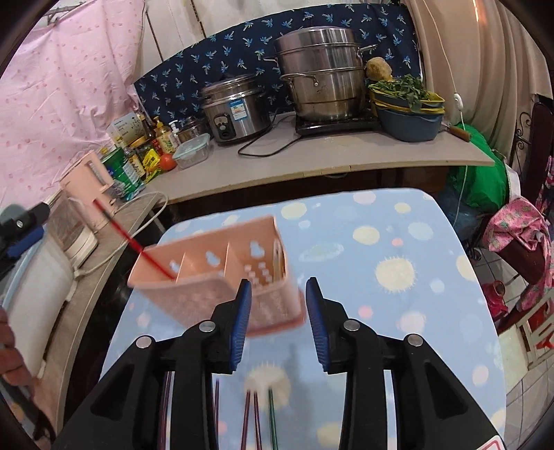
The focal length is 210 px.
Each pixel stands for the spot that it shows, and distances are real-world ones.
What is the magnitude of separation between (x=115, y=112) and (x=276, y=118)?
0.868m

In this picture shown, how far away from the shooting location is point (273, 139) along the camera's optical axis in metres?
0.714

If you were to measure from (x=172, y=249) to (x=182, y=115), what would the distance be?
1072 millimetres

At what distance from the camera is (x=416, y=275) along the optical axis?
0.878ft

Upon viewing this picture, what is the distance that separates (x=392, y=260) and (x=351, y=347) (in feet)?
0.908

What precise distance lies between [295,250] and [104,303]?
0.625 m

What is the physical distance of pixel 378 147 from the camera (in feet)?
1.696

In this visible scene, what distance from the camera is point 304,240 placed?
1.248 feet

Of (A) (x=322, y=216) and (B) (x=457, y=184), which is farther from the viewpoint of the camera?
(B) (x=457, y=184)

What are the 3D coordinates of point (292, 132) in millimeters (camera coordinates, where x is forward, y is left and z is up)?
(726, -52, 368)

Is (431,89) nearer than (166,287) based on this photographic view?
No

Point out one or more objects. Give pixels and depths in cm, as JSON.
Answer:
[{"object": "pale utensil", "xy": [277, 260], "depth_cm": 24.7}]

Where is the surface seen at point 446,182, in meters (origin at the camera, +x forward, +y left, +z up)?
(0.617, -0.643, 0.190)

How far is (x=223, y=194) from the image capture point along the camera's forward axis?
1.916 ft

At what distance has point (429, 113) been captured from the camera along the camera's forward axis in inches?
15.97

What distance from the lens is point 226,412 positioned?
19.9 centimetres

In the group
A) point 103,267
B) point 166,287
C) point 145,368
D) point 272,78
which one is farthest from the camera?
point 272,78

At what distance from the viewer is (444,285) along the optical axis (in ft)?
0.781
